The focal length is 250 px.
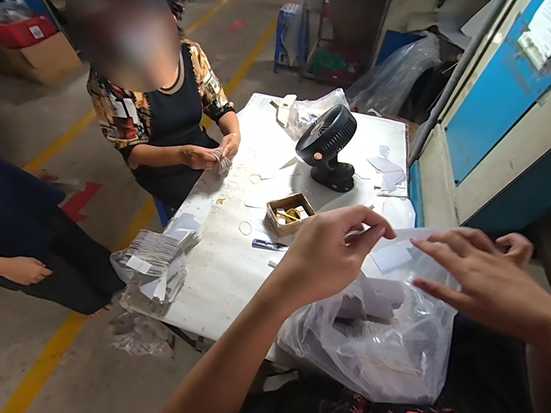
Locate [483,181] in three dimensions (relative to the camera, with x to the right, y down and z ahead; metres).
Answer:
(0.440, -0.052, 0.532)

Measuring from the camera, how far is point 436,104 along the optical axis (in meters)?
0.815

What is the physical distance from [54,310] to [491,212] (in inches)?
79.20

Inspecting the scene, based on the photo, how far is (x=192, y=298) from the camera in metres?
0.657

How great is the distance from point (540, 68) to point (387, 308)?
499 mm

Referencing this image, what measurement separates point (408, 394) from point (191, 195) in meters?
0.749

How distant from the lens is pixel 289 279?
24.0cm

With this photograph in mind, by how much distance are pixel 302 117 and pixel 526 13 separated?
1.880 ft

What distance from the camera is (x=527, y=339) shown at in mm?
278

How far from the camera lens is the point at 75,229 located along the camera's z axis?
113.8cm

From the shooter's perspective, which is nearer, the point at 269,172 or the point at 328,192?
the point at 328,192

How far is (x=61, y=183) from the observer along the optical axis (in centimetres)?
105.6

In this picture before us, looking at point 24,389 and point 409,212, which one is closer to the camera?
point 409,212

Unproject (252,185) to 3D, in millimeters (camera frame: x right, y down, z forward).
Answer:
(-81, -74, 884)

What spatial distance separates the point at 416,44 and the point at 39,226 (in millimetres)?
2781

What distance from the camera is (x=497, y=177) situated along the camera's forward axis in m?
0.490

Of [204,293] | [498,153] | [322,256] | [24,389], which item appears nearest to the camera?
[322,256]

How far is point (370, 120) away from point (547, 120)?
27.86 inches

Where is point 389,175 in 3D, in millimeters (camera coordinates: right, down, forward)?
(409, -112, 901)

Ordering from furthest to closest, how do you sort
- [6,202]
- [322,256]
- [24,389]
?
[24,389], [6,202], [322,256]

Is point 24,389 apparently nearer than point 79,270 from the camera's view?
No

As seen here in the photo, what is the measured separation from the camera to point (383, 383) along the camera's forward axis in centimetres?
30.8

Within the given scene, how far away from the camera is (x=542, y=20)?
1.550 ft
